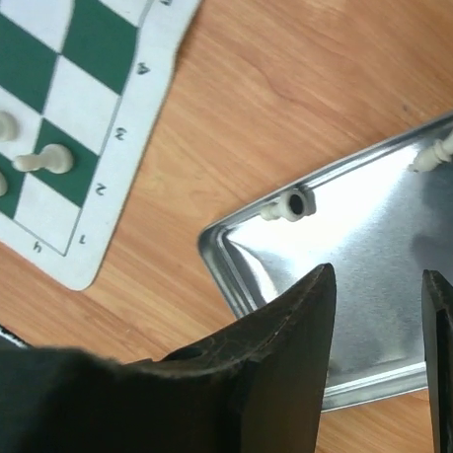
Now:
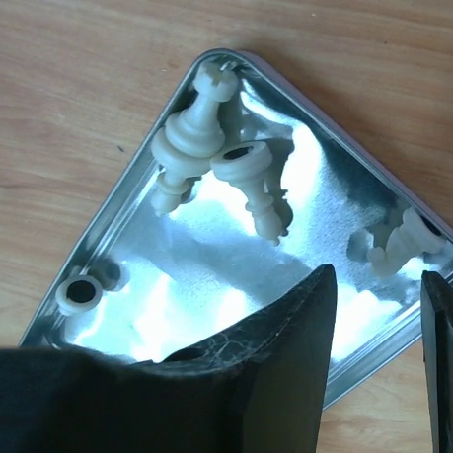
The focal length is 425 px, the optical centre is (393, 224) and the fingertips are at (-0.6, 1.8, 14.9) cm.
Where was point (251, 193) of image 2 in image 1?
out of view
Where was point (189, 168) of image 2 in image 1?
out of view
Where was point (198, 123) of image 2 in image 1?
out of view
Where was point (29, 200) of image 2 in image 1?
[294, 115]
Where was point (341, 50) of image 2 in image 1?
out of view
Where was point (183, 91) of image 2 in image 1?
out of view
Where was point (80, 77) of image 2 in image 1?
[412, 44]
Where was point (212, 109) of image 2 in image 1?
out of view
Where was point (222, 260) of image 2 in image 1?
[433, 225]
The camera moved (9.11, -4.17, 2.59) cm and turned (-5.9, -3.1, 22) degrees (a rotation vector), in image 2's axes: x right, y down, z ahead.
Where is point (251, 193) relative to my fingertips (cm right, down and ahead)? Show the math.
Match in image 1: out of view, so can't triangulate
Depth by eye: about 14.3 cm
Right of the camera = (x - centre x) * depth / focal length = (251 - 393) * 14.3 / 425 = -4.8 cm
Down from the camera = (y - centre y) * depth / focal length = (193 - 224) * 14.3 / 425 = -1.0 cm
From the fingertips = (right, down, depth) - fingertips = (-4.8, -1.0, 14.3) - (-0.6, 1.8, 14.9) = (-4.2, -2.8, -0.6) cm
Between the fingers? no
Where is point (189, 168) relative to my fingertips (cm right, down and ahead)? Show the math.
Match in image 1: out of view, so can't triangulate
Depth by eye: about 13.8 cm
Right of the camera = (x - centre x) * depth / focal length = (189 - 393) * 13.8 / 425 = -6.6 cm
Down from the camera = (y - centre y) * depth / focal length = (168 - 224) * 13.8 / 425 = -1.8 cm
From the fingertips = (right, down, depth) - fingertips = (-6.6, -1.8, 13.8) - (-0.6, 1.8, 14.9) = (-6.0, -3.6, -1.1) cm
Between the fingers? no
